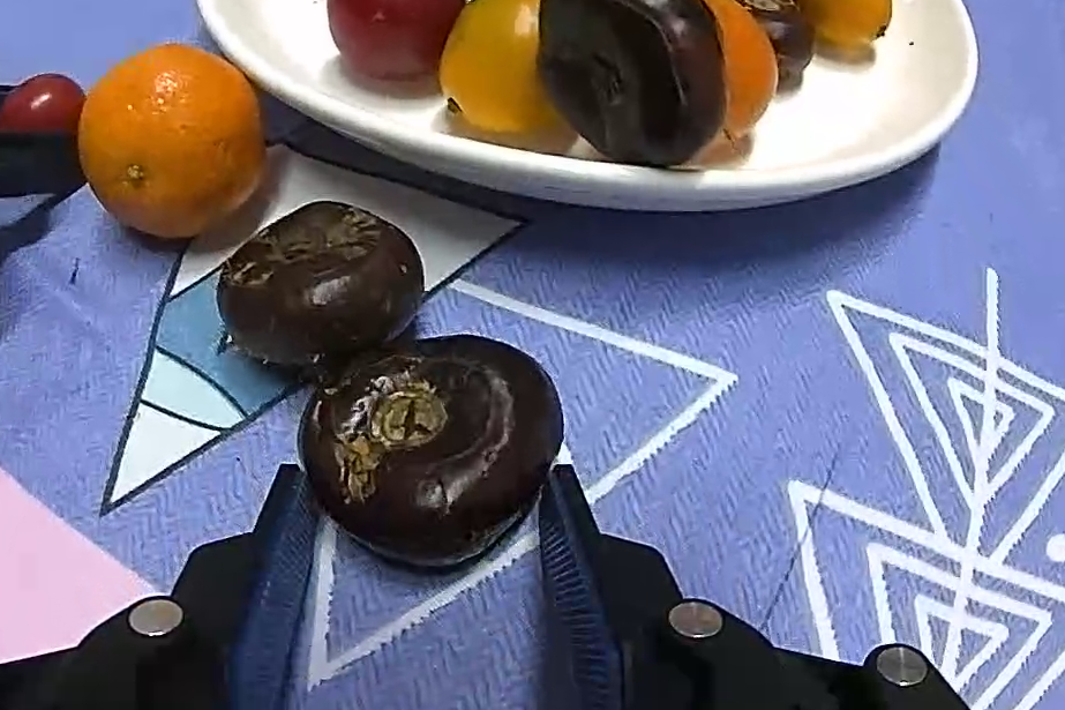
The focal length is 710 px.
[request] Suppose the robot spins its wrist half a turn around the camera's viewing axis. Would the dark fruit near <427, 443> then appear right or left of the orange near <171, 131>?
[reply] left
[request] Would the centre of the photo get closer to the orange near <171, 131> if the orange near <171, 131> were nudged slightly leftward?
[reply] no
